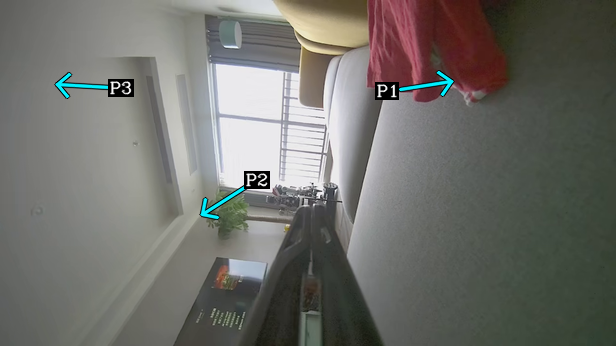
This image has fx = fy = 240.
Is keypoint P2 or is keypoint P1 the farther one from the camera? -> keypoint P2
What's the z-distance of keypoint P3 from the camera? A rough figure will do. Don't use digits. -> one hundred seventy-two centimetres
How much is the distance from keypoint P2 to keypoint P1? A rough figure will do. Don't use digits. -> four hundred fifty-seven centimetres
